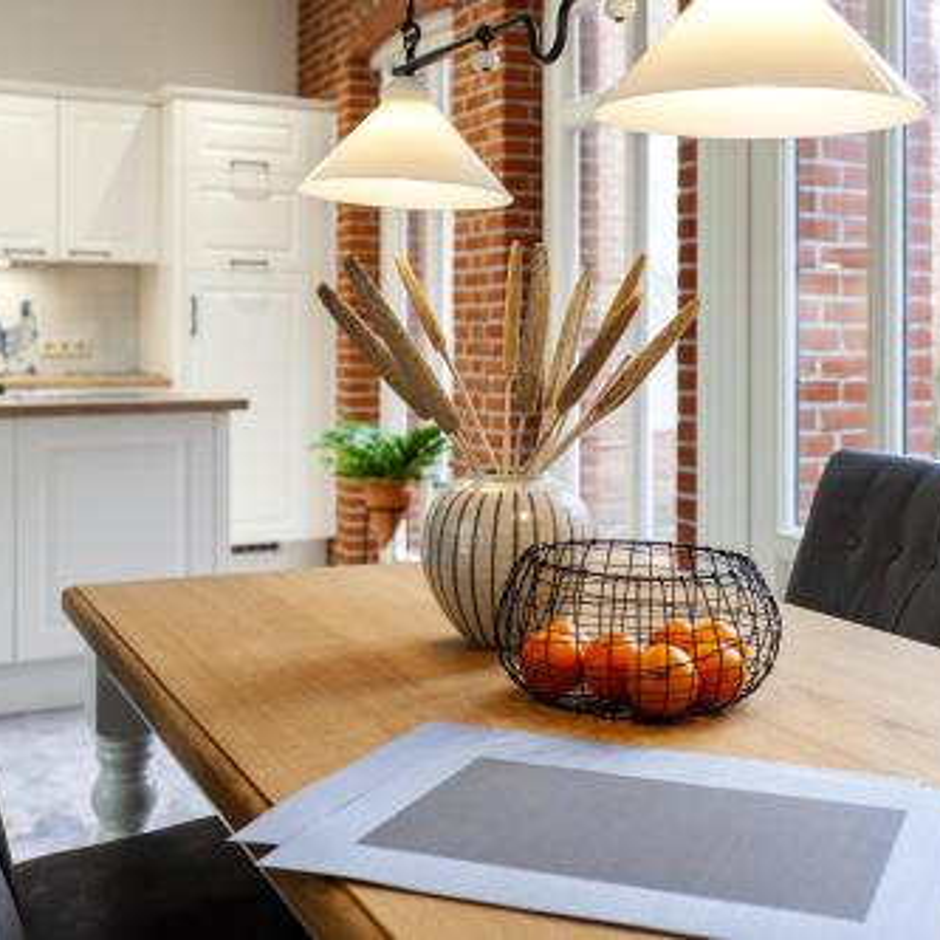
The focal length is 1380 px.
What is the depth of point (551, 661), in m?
1.392
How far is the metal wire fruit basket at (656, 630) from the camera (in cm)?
138.1
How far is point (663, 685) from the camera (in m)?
1.327
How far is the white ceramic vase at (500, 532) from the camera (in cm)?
162.6
